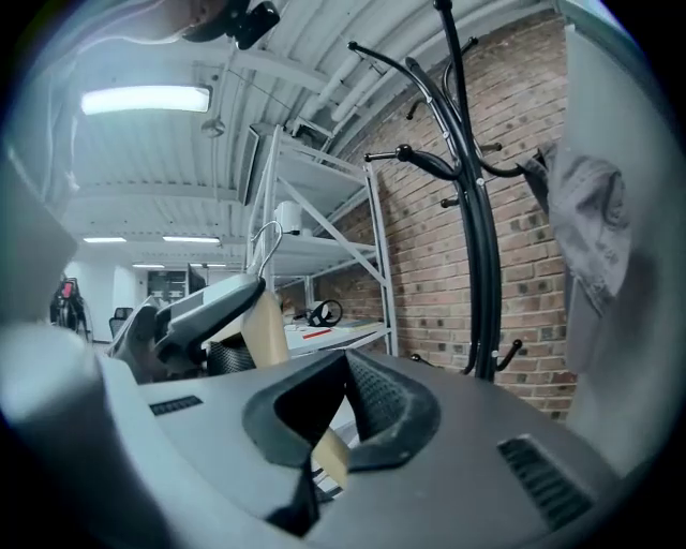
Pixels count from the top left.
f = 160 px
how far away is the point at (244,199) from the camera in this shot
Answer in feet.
6.3 ft
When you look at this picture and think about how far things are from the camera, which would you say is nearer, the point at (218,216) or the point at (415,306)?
the point at (415,306)
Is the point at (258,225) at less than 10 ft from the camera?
yes
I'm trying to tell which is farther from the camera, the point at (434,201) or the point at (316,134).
the point at (316,134)
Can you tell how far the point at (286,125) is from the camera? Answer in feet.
4.0 ft
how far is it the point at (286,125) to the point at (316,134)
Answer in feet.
1.0 ft
